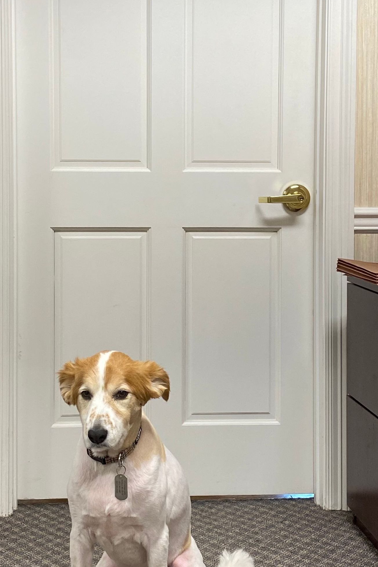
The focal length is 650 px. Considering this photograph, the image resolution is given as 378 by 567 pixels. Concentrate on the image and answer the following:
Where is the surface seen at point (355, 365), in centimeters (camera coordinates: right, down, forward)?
(55, 27, 218)

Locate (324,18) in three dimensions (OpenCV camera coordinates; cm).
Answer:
(47, -92, 221)

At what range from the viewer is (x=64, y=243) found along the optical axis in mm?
2279

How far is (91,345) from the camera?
2309mm

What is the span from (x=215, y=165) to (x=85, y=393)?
1.20 metres

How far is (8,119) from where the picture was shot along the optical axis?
2.13m

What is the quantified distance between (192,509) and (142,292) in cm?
78

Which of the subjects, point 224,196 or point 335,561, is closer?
point 335,561

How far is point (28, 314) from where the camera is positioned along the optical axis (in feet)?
7.48

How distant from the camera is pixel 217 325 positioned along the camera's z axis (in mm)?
2352

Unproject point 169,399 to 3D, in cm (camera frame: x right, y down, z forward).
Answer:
(-7, 42, 236)

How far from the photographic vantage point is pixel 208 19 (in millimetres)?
2248

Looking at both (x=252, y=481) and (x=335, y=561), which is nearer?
(x=335, y=561)

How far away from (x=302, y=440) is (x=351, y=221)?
82 cm

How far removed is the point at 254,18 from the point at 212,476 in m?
1.65

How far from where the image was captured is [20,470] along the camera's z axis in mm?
2317

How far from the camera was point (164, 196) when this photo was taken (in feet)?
7.51

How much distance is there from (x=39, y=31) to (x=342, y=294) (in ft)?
4.63

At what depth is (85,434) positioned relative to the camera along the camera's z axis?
132 cm

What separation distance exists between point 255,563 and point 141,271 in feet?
3.28
